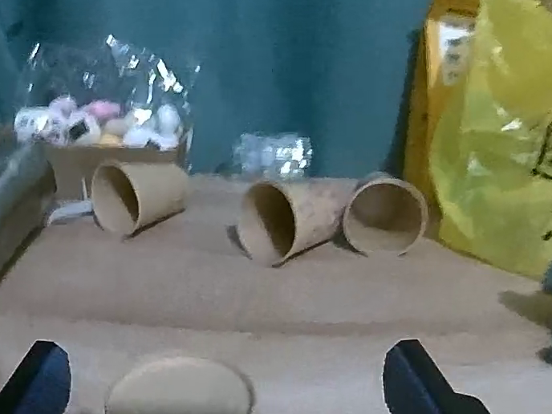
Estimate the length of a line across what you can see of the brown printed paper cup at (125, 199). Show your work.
Actual size ≈ 9.8 cm
Opposite edges: (91, 198), (186, 201)
Size in the image = √((186 − 91)² + (201 − 198)²) = 95 px
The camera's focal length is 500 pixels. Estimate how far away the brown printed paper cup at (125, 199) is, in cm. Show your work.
Depth = focal length × actual size ÷ size in the image = 500 × 9.8 ÷ 95 = 51.6 cm
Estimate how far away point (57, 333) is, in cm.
32.9
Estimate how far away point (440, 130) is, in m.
0.457
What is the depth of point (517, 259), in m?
0.382
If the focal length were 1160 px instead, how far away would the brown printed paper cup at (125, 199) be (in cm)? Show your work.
Depth = focal length × actual size ÷ size in the image = 1160 × 9.8 ÷ 95 = 119.7 cm
